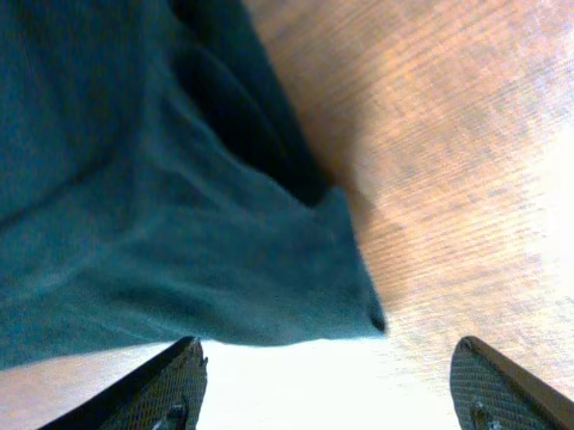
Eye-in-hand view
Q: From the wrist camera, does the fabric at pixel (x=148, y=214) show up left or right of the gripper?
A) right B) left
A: B
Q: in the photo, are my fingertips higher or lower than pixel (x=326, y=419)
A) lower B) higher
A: B
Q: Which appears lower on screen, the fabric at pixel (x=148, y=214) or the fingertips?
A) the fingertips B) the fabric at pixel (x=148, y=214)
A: A
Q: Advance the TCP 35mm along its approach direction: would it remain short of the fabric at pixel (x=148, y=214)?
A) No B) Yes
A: B
